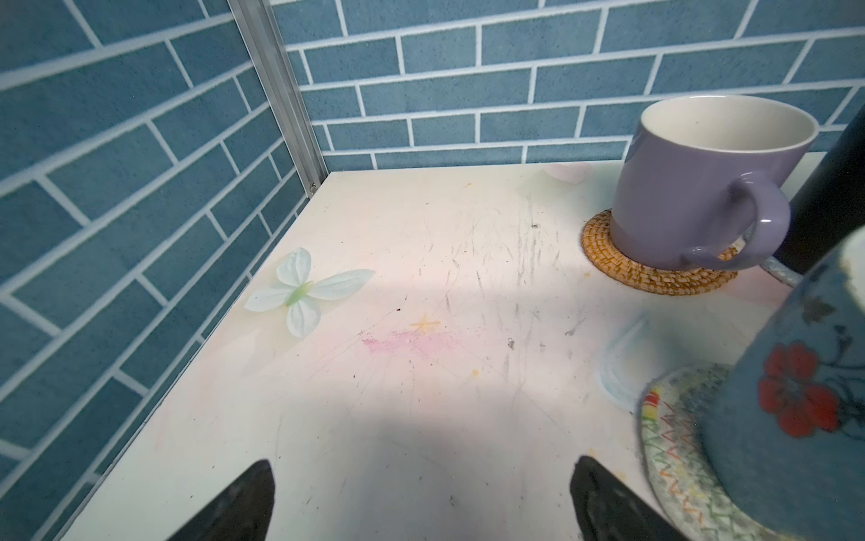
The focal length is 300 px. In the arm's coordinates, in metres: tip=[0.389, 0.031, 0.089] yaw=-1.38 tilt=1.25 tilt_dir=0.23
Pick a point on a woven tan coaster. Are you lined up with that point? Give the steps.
Woven tan coaster: at (656, 276)
Where the gripper would land, going straight down: (435, 528)
Offset right in the image ≈ 0.176 m
Offset up in the image ≈ 0.143 m
Image right, in the arm's axes = (cos(yaw), sin(yaw)) = (cos(-1.38), sin(-1.38)) = (0.190, -0.982)
Image up, in the arm's axes = (-sin(yaw), cos(yaw)) = (0.982, 0.190)
Move = offset right × image right + offset up × image up = 0.176 × (0.190, -0.982) + 0.143 × (0.982, 0.190) = (0.174, -0.146) m
New position = tip + move = (0.389, 0.031) + (0.174, -0.146) = (0.563, -0.115) m
Distance to move = √(0.174² + (-0.146)²) = 0.227 m
Lined up (within 0.02 m)? 0.227 ≥ 0.02, so no
